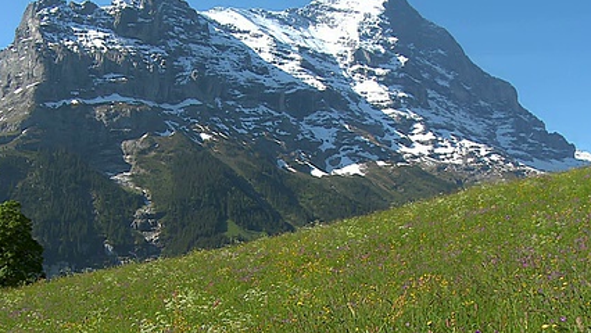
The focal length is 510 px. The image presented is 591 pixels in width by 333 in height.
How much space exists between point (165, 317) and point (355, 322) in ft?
26.6

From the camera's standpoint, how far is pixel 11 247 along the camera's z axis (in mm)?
34632

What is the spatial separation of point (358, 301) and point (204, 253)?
18.4 meters

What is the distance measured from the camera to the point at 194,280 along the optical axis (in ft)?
63.4

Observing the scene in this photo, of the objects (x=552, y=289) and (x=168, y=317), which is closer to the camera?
(x=552, y=289)

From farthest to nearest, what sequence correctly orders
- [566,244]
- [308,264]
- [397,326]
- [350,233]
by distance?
[350,233]
[308,264]
[566,244]
[397,326]

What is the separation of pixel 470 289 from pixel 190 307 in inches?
300

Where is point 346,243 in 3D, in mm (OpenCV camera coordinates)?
(1990, 3092, 20938)

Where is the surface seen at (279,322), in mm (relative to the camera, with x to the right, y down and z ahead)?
(-323, 2995, 9906)

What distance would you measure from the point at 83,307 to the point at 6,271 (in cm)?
1974

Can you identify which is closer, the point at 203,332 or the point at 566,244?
the point at 203,332

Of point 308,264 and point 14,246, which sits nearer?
point 308,264

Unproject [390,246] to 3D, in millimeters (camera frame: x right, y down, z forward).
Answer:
(3303, 2809, 18514)

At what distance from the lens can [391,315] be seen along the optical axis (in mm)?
7811

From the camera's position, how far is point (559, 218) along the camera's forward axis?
16.5 m

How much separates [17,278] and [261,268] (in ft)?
76.4

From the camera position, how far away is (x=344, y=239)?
72.4 feet

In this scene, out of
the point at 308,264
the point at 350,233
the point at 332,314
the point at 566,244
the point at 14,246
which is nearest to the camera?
the point at 332,314

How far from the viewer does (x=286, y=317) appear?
1065cm

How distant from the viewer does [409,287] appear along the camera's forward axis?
35.8ft

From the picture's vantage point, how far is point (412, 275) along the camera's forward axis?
1281 centimetres

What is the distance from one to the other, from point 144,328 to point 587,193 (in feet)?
55.2

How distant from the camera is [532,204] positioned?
20184 millimetres
